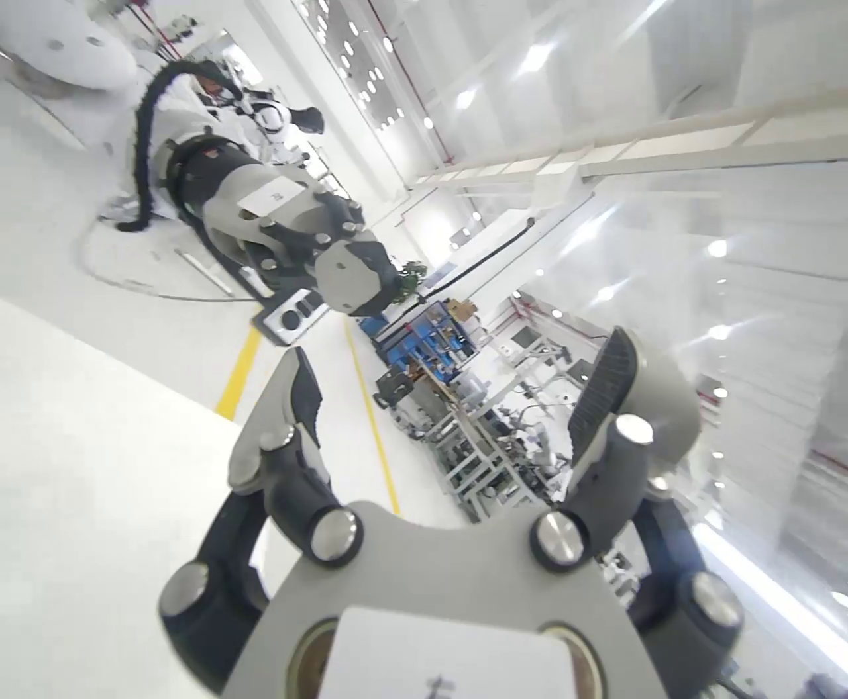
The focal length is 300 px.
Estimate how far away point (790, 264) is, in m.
5.417
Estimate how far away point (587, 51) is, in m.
5.834
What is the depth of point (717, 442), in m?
9.752
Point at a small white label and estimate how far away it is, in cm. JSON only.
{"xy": [271, 196], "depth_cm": 19.5}
